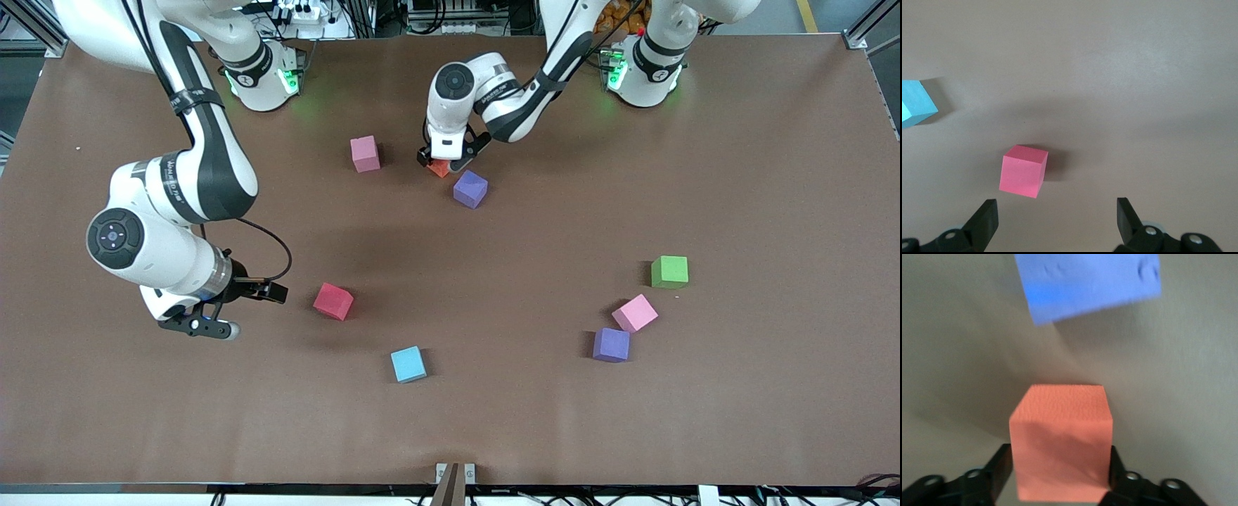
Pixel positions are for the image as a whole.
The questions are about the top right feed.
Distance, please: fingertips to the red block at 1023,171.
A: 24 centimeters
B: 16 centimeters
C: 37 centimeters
B
